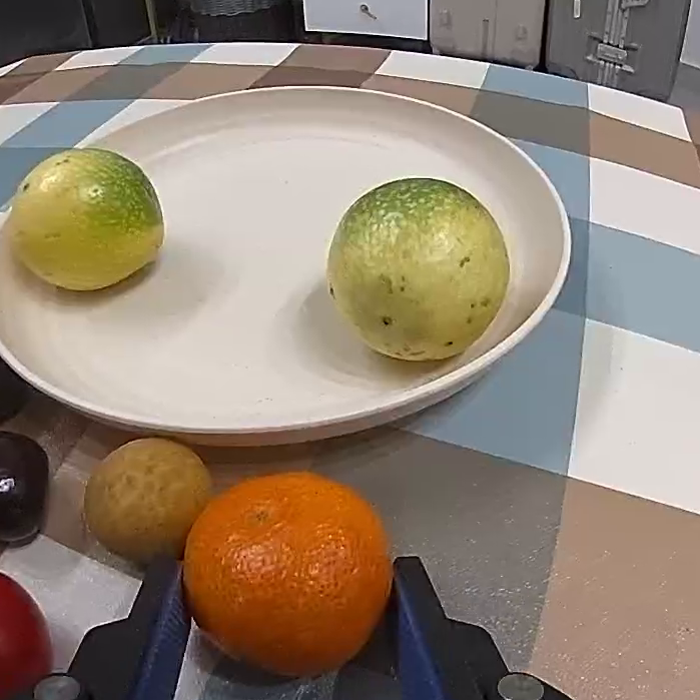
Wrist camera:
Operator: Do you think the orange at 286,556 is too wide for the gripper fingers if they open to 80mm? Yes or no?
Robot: no
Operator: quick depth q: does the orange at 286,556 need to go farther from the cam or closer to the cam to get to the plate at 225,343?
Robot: farther
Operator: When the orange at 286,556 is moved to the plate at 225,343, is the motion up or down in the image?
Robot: up
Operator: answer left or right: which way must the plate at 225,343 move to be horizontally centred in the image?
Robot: right
